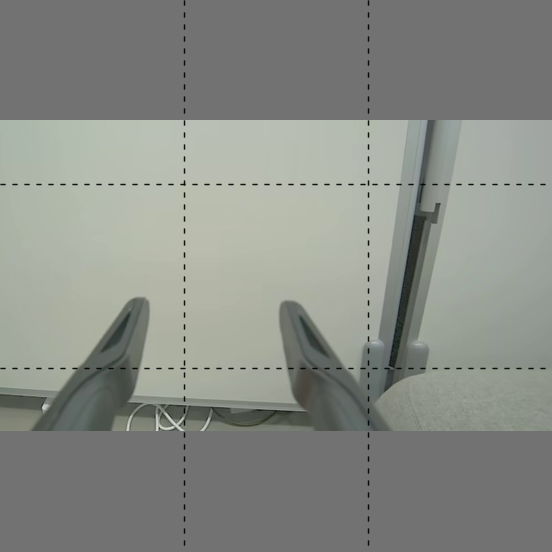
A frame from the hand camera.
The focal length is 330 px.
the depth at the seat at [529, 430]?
Roughly 30.6 centimeters
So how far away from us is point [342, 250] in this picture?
Roughly 62.7 centimeters
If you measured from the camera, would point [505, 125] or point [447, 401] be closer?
Point [447, 401]
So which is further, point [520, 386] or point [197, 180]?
Point [197, 180]
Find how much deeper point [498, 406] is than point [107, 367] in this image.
Roughly 26.8 centimeters
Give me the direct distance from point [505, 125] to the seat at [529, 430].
Roughly 47.0 centimeters
